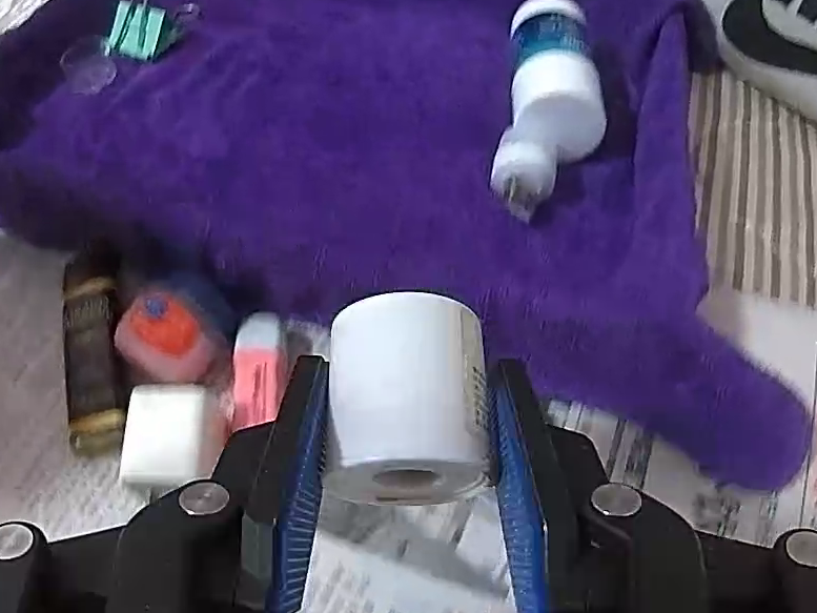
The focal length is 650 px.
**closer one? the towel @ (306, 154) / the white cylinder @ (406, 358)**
The white cylinder

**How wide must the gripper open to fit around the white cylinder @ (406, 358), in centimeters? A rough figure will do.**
3 centimeters

